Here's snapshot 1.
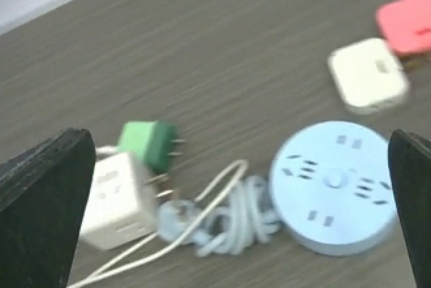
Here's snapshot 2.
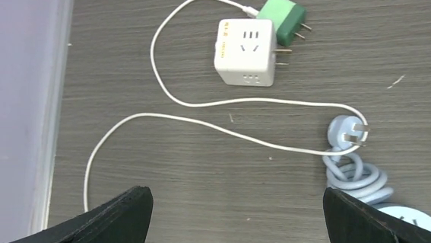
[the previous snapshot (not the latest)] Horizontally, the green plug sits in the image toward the left.
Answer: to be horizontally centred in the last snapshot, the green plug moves left.
